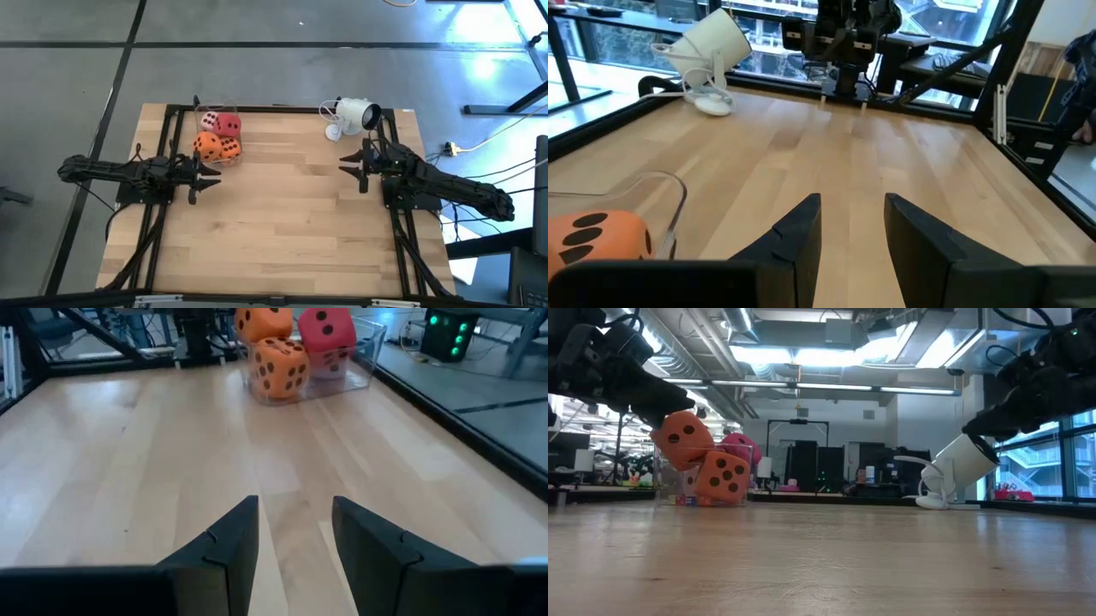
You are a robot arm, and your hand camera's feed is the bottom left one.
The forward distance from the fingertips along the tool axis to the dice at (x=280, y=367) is thirty-eight centimetres.
